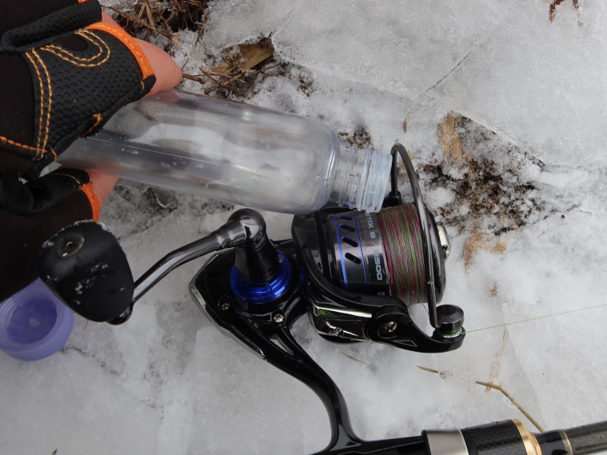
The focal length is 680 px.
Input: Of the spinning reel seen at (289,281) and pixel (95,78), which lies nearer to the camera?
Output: pixel (95,78)
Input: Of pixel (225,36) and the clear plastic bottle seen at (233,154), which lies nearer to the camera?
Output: clear plastic bottle seen at (233,154)
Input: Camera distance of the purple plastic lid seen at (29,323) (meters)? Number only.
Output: 0.286
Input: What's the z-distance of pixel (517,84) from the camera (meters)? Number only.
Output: 0.281
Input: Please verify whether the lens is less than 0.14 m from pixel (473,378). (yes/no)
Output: no
